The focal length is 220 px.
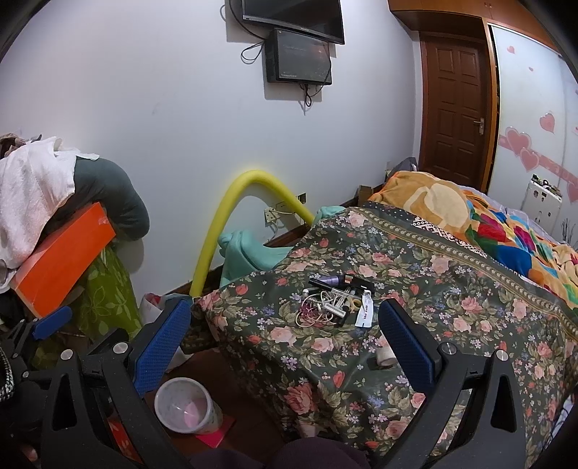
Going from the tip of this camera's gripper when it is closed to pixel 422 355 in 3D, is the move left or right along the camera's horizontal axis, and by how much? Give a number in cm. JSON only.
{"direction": "right", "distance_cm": 5.3}

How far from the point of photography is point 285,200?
1211 millimetres

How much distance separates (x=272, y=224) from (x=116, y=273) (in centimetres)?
90.3

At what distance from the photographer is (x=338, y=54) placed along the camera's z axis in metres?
1.06

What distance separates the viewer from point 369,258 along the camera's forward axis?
1.758ft

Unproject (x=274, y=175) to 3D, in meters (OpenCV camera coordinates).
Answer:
(-0.039, -0.344, 1.172)

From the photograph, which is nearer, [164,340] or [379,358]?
[164,340]

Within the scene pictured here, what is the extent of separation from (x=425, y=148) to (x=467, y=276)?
2597 millimetres

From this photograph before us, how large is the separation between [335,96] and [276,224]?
923 millimetres

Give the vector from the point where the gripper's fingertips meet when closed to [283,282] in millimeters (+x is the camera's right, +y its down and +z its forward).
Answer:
(3, 54, 331)

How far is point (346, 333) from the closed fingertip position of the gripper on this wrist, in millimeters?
263

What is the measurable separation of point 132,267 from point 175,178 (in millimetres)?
440

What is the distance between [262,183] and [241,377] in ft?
2.92

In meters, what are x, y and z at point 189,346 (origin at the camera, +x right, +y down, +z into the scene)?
(-0.244, 0.285, 0.507)

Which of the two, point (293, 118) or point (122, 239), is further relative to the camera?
point (293, 118)

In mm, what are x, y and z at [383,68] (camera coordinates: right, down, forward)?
(910, -1519, 1394)

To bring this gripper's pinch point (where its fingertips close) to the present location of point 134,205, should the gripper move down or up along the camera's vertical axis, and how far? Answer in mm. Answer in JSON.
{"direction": "up", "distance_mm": 146}

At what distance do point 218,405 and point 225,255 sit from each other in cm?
61.6

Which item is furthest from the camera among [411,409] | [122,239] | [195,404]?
[122,239]

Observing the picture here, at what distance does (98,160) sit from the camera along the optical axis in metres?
0.41

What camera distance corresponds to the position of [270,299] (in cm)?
43.7

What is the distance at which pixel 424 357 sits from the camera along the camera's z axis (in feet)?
0.20

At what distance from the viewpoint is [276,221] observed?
51.56 inches

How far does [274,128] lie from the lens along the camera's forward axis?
1047 millimetres

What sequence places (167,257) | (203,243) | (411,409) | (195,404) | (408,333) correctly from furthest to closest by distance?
(203,243) → (167,257) → (195,404) → (411,409) → (408,333)

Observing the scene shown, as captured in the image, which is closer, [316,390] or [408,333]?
[408,333]

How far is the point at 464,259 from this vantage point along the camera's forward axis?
0.43 m
